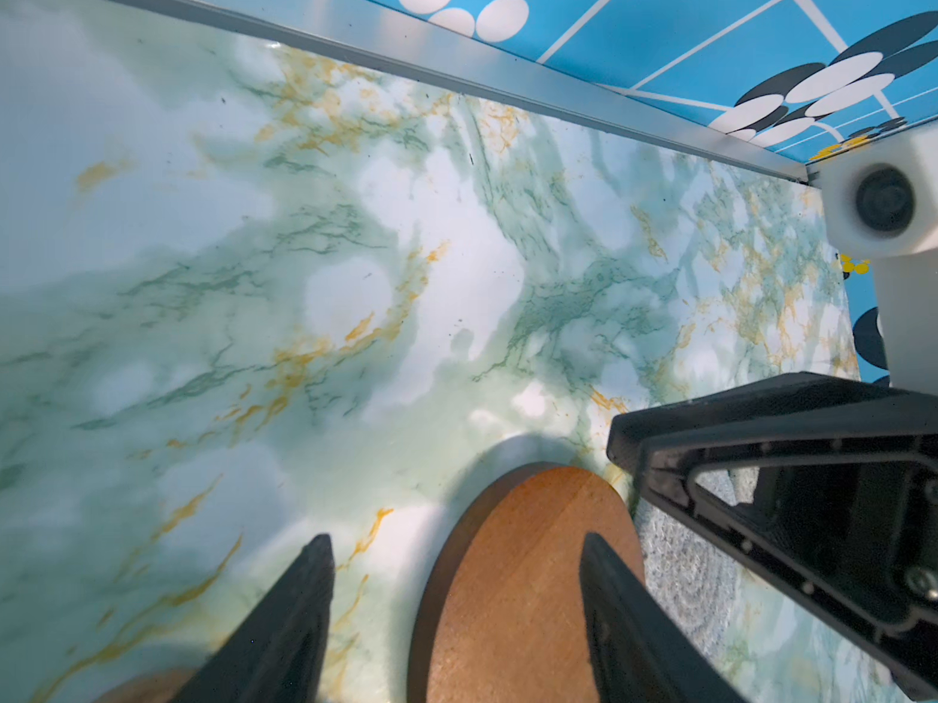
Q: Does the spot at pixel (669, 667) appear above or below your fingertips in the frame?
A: below
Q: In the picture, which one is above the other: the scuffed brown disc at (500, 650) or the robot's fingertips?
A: the robot's fingertips
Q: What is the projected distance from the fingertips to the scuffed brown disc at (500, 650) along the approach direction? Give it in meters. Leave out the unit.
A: 0.010
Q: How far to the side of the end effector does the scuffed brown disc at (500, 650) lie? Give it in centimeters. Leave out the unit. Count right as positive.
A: 1.6
